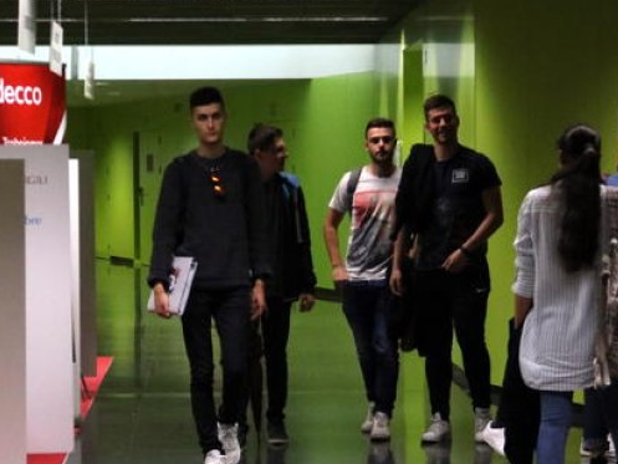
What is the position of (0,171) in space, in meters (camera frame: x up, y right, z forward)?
(0.23, -1.19, 6.40)

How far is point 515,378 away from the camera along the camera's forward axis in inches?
262

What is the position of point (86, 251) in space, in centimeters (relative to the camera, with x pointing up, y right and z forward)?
(-12, -136, 1023)

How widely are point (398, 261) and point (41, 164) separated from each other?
5.95 ft

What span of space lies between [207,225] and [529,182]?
456 centimetres

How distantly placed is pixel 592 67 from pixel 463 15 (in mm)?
2630

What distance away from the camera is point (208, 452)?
7.44 m

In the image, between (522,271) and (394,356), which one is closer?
(522,271)

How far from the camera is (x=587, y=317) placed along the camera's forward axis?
6172 mm

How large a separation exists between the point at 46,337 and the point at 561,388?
300 centimetres

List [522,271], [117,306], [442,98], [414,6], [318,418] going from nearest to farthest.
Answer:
[522,271], [442,98], [318,418], [414,6], [117,306]

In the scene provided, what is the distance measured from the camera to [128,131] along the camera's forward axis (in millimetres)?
30994

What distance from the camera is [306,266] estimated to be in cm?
873

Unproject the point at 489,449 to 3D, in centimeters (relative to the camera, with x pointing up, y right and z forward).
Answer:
(-109, 90, 846)

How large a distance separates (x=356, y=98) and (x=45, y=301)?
13.7 metres

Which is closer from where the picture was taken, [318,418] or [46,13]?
[318,418]

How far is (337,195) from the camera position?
8.76m

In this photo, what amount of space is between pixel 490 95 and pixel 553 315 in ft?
19.6

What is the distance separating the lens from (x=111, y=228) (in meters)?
32.0

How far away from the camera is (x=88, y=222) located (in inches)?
413

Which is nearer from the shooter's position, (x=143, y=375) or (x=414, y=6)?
(x=143, y=375)

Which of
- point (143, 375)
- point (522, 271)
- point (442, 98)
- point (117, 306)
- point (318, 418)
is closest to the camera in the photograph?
point (522, 271)

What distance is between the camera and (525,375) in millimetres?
6285
